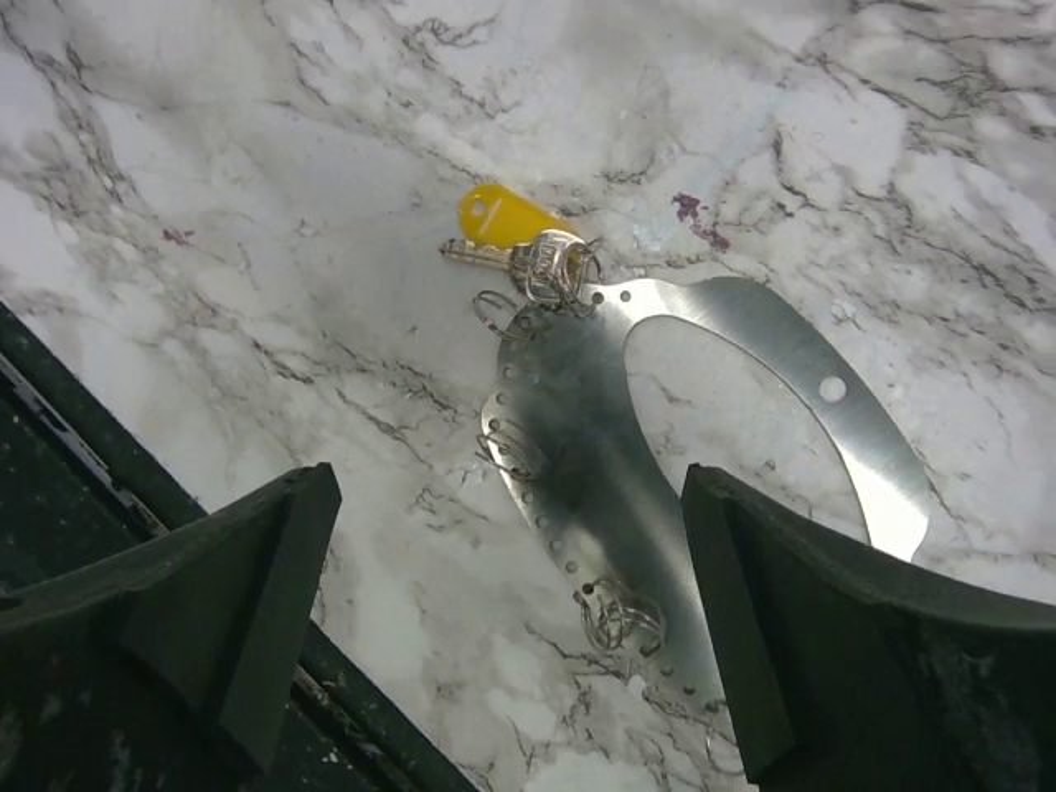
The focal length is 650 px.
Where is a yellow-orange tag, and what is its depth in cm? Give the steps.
Location: (500, 218)
Opposite edges: (459, 208), (574, 231)
Size in the image = sqrt((574 - 459)^2 + (231 - 208)^2) = 117 px
Real size ≈ 4.3 cm
Distance from the camera = focal length * real size / size in the image = 650 * 4.3 / 117 = 23.9 cm
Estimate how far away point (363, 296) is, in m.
0.243
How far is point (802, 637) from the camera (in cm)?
8.7
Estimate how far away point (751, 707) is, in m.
0.108
